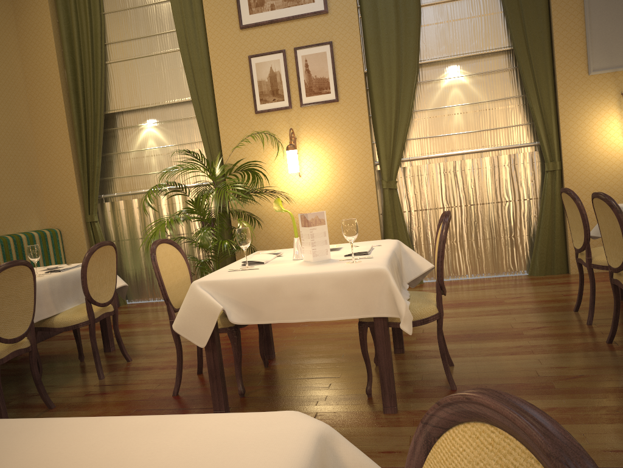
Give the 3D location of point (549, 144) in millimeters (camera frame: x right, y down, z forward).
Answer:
(2345, -886, 5326)

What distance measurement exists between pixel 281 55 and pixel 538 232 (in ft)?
10.6

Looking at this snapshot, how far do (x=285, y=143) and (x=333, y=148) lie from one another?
0.53 meters

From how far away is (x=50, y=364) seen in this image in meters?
4.32

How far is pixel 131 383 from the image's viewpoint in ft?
11.9

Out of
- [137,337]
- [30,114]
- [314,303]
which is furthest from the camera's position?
[30,114]

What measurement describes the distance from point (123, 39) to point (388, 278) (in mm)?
5079

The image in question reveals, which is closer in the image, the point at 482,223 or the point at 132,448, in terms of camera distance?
the point at 132,448

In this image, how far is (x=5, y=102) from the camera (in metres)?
6.08

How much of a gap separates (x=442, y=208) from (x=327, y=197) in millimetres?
1239

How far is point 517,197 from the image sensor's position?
5.58 m

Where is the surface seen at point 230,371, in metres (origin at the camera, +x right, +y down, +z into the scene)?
(-0.55, 0.93, 3.65)

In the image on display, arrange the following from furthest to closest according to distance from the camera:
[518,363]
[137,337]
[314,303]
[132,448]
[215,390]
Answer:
[137,337] → [518,363] → [215,390] → [314,303] → [132,448]

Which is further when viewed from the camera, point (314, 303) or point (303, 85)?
point (303, 85)

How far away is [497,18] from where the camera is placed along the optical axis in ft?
17.6

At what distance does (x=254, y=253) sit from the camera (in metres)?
3.54

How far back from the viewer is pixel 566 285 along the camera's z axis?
4943mm

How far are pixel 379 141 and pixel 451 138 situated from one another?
30.1 inches

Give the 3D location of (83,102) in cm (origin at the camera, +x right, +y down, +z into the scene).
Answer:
(-265, -153, 627)

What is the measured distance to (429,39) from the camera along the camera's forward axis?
18.1 feet

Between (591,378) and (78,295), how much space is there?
3471 mm

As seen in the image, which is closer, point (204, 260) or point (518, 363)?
point (518, 363)

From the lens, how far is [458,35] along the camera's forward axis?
547 centimetres
